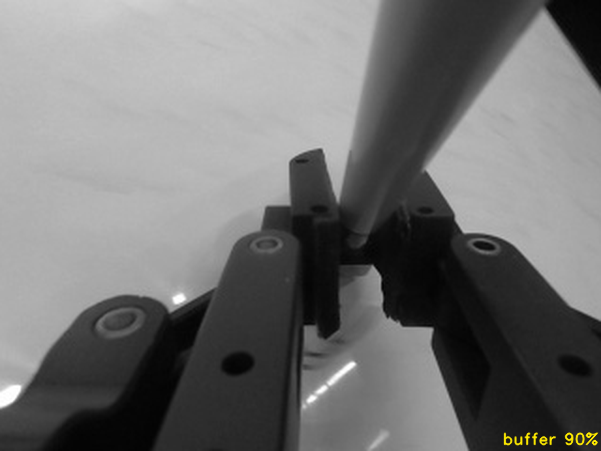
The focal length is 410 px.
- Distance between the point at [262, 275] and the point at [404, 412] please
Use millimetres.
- 72 millimetres
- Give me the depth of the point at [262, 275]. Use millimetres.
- 70 millimetres
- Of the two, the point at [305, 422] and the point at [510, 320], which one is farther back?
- The point at [305, 422]
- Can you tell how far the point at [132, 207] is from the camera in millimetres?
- 103 millimetres
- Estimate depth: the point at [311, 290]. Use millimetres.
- 88 millimetres
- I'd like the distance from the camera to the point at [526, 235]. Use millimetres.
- 160 millimetres
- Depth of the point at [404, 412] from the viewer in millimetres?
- 113 millimetres
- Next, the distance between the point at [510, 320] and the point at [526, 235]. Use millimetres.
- 119 millimetres
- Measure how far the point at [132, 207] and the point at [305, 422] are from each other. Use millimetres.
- 68 millimetres
